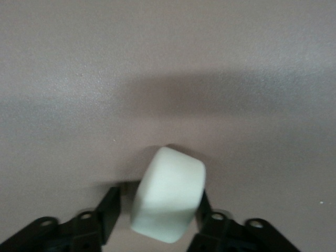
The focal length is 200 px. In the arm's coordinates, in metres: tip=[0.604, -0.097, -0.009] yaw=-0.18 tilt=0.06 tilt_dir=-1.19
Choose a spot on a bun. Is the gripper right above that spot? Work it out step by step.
Bun: pixel (168, 195)
Spot straight below the gripper: (156, 204)
Error right in the image ≈ 0.009 m
Error up in the image ≈ 0.028 m
Image right, in the arm's axes = (cos(yaw), sin(yaw)) = (cos(-0.18), sin(-0.18)) = (0.984, -0.179)
Image up, in the arm's axes = (-sin(yaw), cos(yaw)) = (0.179, 0.984)
Move = error right * image right + error up * image up = 0.009 * (0.984, -0.179) + 0.028 * (0.179, 0.984) = (0.014, 0.026) m
Target = tip + move = (0.604, -0.097) + (0.014, 0.026) = (0.618, -0.071) m
Length of the move = sqrt(0.014^2 + 0.026^2) = 0.030 m
Lined up (within 0.02 m)? 0.030 >= 0.02, so no
